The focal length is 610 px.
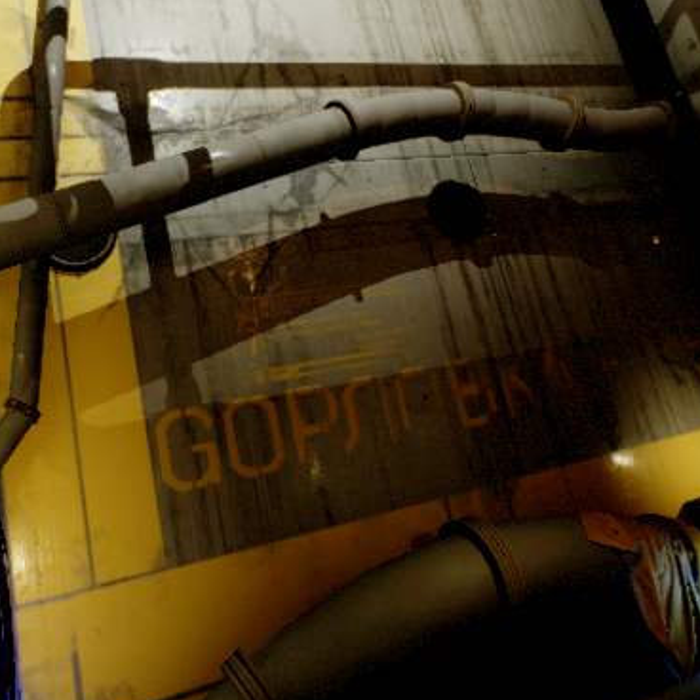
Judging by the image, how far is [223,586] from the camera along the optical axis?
585 centimetres

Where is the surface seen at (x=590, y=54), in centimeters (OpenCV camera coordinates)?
(363, -457, 957)

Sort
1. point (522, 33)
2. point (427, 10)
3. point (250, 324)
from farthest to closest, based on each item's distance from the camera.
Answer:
point (522, 33) > point (427, 10) > point (250, 324)

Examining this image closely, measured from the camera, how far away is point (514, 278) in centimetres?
804

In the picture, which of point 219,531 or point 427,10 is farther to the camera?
point 427,10

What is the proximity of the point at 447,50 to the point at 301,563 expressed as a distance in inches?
273

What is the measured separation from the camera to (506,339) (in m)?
7.79

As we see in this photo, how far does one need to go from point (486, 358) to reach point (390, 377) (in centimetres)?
131

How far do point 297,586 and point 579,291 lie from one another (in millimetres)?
5175

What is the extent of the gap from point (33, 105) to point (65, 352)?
2.74m

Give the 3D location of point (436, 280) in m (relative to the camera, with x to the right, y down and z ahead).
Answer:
(1.00, -0.87, 7.55)

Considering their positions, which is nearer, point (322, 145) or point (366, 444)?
point (322, 145)

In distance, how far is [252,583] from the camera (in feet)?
19.6

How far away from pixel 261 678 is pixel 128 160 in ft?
16.6

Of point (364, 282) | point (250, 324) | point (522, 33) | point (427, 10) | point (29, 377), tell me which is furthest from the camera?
point (522, 33)

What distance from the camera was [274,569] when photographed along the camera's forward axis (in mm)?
6087

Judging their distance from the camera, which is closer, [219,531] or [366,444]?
[219,531]

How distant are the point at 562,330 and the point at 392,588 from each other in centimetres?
430

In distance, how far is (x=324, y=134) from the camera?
5.90 metres

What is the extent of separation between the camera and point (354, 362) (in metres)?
6.88

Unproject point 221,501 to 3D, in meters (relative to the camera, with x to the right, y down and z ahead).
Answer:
(-1.29, 1.47, 6.00)

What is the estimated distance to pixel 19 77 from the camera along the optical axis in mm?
5930

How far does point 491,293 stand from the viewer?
784 cm
